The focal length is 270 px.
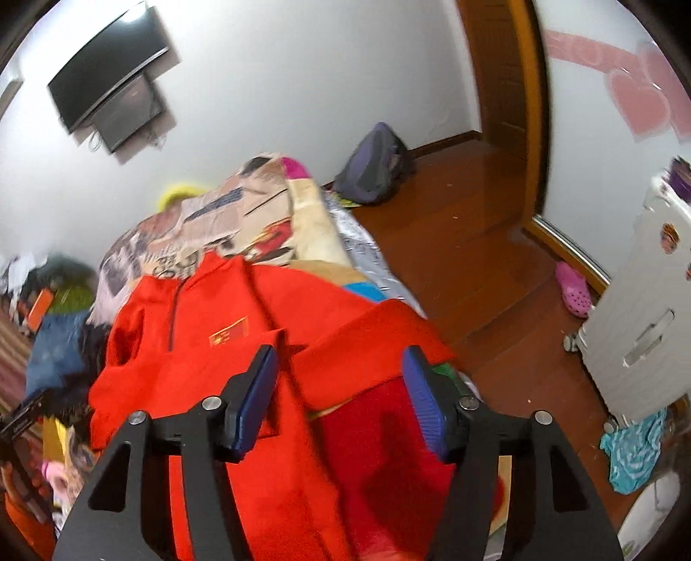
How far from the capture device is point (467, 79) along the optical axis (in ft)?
4.273

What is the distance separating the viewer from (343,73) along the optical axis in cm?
116.2

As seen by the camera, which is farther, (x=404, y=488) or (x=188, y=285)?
(x=188, y=285)

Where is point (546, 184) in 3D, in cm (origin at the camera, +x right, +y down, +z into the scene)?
(79.8, -38.7, 72.4)

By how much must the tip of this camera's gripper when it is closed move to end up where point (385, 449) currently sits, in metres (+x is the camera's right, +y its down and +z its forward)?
(0.038, 0.094, 0.052)

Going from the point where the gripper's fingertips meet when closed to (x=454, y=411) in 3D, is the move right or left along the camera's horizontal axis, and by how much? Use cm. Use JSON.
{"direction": "right", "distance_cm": 3.6}

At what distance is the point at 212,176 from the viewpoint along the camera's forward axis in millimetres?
1327

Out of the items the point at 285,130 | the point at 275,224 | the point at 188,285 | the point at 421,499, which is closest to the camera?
the point at 421,499

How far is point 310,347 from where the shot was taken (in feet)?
0.840

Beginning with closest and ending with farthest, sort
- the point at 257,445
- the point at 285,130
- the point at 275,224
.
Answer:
the point at 257,445
the point at 275,224
the point at 285,130

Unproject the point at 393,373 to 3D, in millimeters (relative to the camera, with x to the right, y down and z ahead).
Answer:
(51, 80, 230)

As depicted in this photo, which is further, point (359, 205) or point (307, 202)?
point (359, 205)

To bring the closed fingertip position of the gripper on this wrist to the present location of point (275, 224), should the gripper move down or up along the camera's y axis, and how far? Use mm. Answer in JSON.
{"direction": "up", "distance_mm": 188}

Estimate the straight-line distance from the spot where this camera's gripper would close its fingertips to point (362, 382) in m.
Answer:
0.112

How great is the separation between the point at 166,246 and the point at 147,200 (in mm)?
928

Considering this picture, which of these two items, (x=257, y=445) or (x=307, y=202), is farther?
(x=307, y=202)

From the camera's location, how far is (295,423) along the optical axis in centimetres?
18.9

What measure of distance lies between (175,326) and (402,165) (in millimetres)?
1442

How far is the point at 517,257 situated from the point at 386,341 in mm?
953

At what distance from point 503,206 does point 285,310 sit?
1281 millimetres

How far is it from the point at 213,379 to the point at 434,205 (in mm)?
1307

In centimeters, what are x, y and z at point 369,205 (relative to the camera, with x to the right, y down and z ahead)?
(18.2, -44.6, 142.0)

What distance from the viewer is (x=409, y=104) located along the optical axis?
1.400 m

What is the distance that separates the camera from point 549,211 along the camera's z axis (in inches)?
30.44

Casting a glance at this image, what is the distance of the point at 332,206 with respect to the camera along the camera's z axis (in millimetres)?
735

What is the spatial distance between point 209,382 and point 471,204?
4.434ft

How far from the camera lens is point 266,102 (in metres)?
1.160
